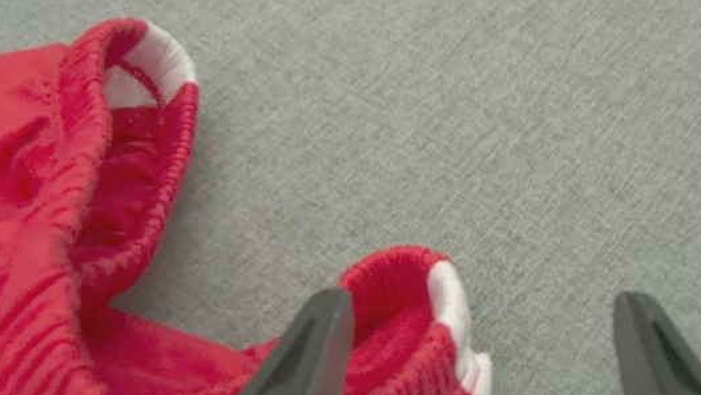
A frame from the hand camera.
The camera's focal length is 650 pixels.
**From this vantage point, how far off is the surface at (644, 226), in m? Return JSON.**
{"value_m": 0.156}

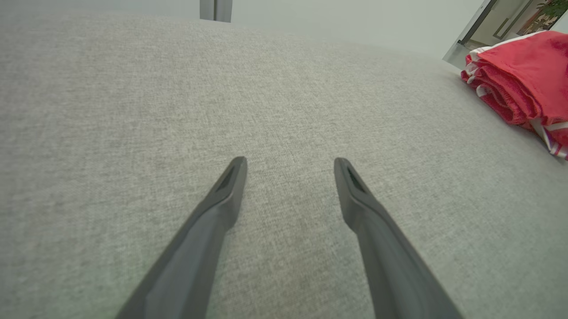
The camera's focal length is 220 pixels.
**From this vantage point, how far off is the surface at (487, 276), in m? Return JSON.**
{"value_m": 0.113}

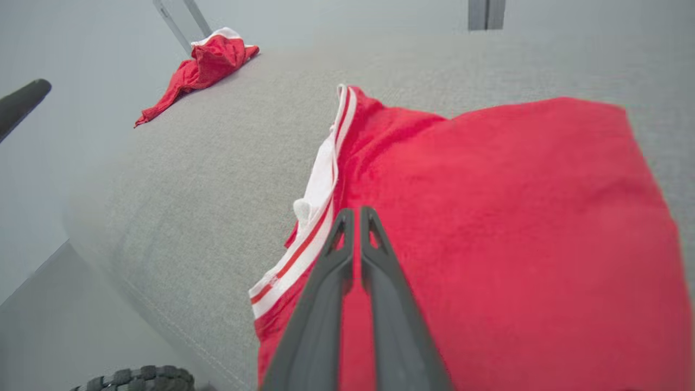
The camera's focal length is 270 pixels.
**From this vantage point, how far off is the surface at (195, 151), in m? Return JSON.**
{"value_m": 0.345}

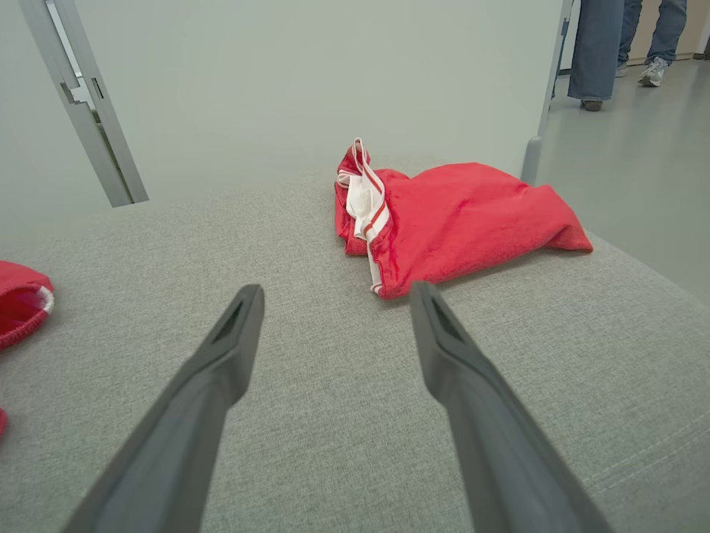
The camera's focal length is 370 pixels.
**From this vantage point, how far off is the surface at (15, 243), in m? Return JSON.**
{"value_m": 0.370}

